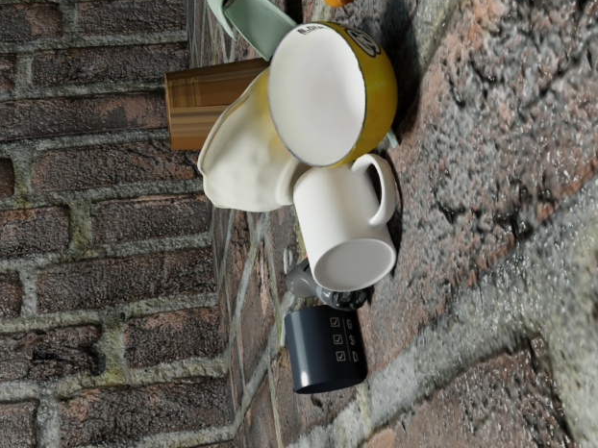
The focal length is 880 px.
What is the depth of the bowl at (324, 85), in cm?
71.8
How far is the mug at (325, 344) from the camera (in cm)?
94.4
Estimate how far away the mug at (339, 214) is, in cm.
77.2
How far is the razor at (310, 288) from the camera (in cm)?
90.3
